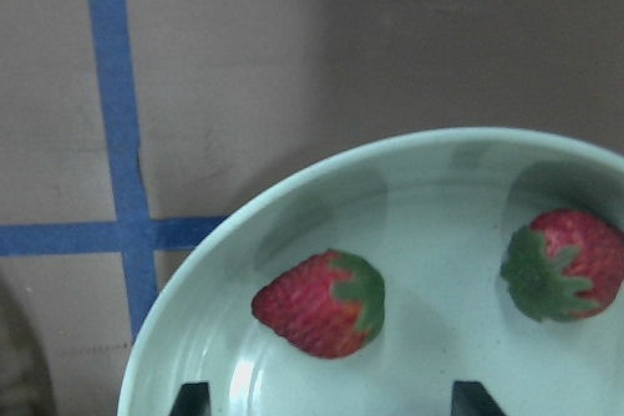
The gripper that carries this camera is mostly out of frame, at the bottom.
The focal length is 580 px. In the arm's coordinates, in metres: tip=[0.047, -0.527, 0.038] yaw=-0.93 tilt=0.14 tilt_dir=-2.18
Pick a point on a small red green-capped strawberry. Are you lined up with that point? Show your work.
Small red green-capped strawberry: at (325, 304)
Going straight down, the gripper lands at: (323, 355)
Error right in the picture ≈ -0.001 m
Error up in the picture ≈ 0.024 m
Picture right, in the arm's axes = (cos(yaw), sin(yaw)) = (cos(-0.93), sin(-0.93)) = (0.598, -0.802)
Picture up, in the arm's axes = (-sin(yaw), cos(yaw)) = (0.802, 0.598)
Move = error right * picture right + error up * picture up = -0.001 * (0.598, -0.802) + 0.024 * (0.802, 0.598) = (0.019, 0.015) m
Target = tip + move = (0.047, -0.527) + (0.019, 0.015) = (0.066, -0.512) m
Distance to move = sqrt(0.019^2 + 0.015^2) = 0.024 m
Lined up (within 0.02 m)? 0.024 >= 0.02, so no
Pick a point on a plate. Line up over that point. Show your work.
Plate: at (431, 204)
Going straight down, the gripper lands at: (323, 355)
Error right in the picture ≈ 0.031 m
Error up in the picture ≈ 0.049 m
Picture right, in the arm's axes = (cos(yaw), sin(yaw)) = (cos(-0.93), sin(-0.93)) = (0.598, -0.802)
Picture up, in the arm's axes = (-sin(yaw), cos(yaw)) = (0.802, 0.598)
Move = error right * picture right + error up * picture up = 0.031 * (0.598, -0.802) + 0.049 * (0.802, 0.598) = (0.058, 0.004) m
Target = tip + move = (0.047, -0.527) + (0.058, 0.004) = (0.105, -0.523) m
Distance to move = sqrt(0.058^2 + 0.004^2) = 0.058 m
Already lined up (within 0.02 m)? 0.058 >= 0.02, so no
